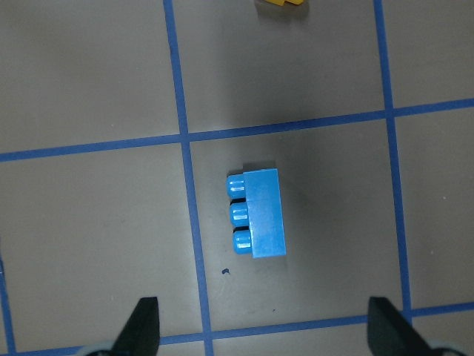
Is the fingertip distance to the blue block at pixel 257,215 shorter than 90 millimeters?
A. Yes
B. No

B. No

